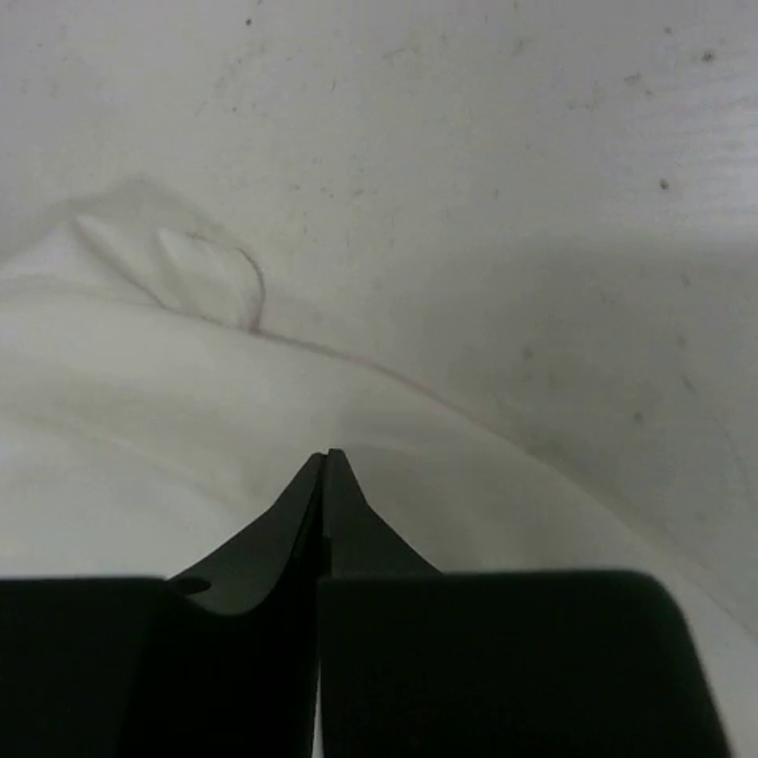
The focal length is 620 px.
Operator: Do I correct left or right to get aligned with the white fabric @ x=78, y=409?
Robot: left
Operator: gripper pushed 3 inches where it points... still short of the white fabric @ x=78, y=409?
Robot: no
